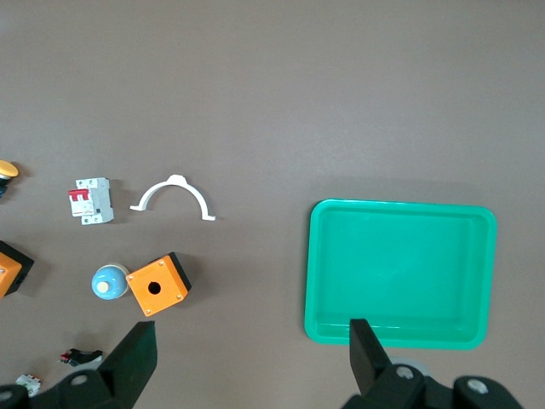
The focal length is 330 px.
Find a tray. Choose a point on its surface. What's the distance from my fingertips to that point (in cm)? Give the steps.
Where the fingertips would meet: pixel (252, 325), depth ≈ 16.4 cm
Tray: pixel (405, 267), depth ≈ 61.1 cm
Ahead = object depth − fingertip depth = 61.1 − 16.4 = 44.7 cm
Right of the fingertips ≈ 25.5 cm
Down from the fingertips ≈ 5.6 cm
Distance = √(ahead² + right² + down²) = √(44.7² + 25.5² + 5.6²) = 51.8 cm
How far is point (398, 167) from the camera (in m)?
0.597
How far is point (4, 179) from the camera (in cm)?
57.2
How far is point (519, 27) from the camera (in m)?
0.578
